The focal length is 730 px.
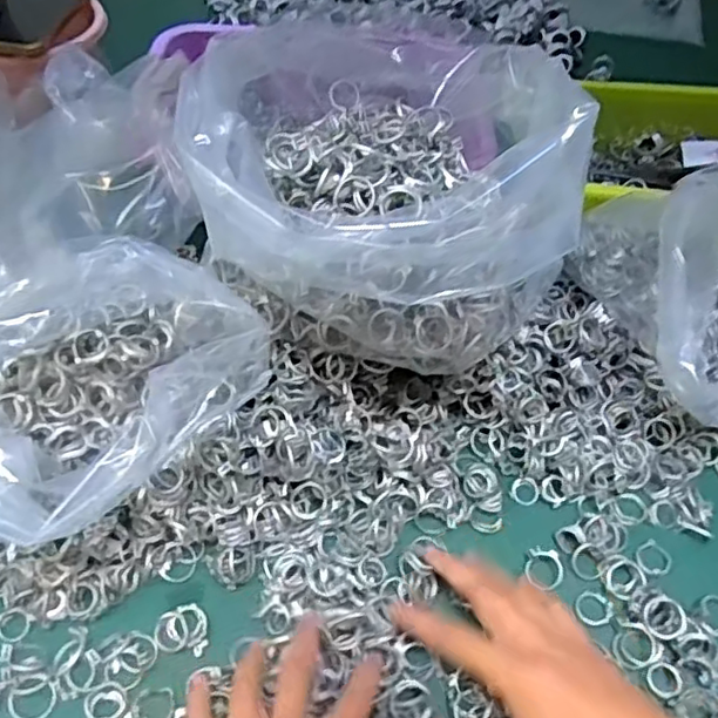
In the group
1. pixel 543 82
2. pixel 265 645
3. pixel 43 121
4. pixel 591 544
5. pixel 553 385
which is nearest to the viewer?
pixel 543 82

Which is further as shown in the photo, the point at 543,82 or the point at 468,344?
the point at 468,344

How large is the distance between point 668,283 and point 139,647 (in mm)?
356

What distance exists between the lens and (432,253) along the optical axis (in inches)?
14.26

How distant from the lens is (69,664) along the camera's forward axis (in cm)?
38.1

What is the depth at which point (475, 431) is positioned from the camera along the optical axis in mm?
486

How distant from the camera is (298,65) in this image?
392 mm

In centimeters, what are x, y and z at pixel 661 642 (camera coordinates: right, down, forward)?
(16.6, 15.6, 40.0)

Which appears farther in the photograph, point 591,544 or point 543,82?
point 591,544

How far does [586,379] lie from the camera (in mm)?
475

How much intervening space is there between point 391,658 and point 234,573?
101 mm

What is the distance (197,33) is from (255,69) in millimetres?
338

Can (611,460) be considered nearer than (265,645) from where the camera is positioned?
No

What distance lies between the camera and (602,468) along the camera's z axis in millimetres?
472

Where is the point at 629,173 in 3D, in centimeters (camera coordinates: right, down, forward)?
(24.7, -17.0, 66.6)

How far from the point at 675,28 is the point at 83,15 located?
742mm

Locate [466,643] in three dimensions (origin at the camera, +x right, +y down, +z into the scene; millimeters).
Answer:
(53, 140, 359)

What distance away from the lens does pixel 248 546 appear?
424 mm

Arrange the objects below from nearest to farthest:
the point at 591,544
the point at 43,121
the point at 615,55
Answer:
the point at 591,544
the point at 43,121
the point at 615,55

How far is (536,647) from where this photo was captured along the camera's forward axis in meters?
0.354

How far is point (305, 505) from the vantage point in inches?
17.55

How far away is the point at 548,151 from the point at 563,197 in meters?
0.024

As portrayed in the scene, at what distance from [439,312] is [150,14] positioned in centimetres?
69.1
